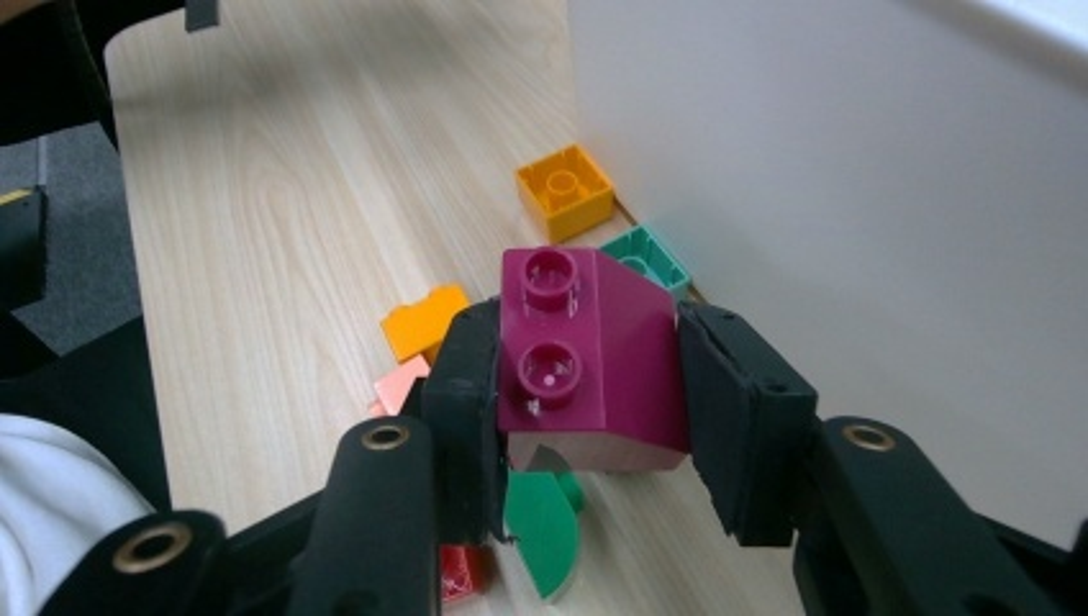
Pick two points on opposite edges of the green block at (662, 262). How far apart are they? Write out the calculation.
True span ≈ 3.4 cm
Endpoints: (620, 236), (692, 281)
Span in the image = √((692 − 620)² + (281 − 236)²) = 85 px
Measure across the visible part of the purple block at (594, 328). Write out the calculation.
True span ≈ 3.5 cm
Endpoints: (594, 250), (594, 468)
Span in the image = 468 − 250 = 218 px
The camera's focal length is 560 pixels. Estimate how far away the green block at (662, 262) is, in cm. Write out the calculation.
Distance from the camera = focal length × true span / span in the image = 560 × 3.4 / 85 = 22.4 cm
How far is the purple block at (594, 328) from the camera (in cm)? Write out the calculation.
Distance from the camera = focal length × true span / span in the image = 560 × 3.5 / 218 = 9.0 cm
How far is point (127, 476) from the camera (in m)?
0.277
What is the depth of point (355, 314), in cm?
23.9
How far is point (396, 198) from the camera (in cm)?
27.1
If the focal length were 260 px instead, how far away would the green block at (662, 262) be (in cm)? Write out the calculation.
Distance from the camera = focal length × true span / span in the image = 260 × 3.4 / 85 = 10.4 cm
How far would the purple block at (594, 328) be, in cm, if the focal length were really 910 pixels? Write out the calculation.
Distance from the camera = focal length × true span / span in the image = 910 × 3.5 / 218 = 14.6 cm
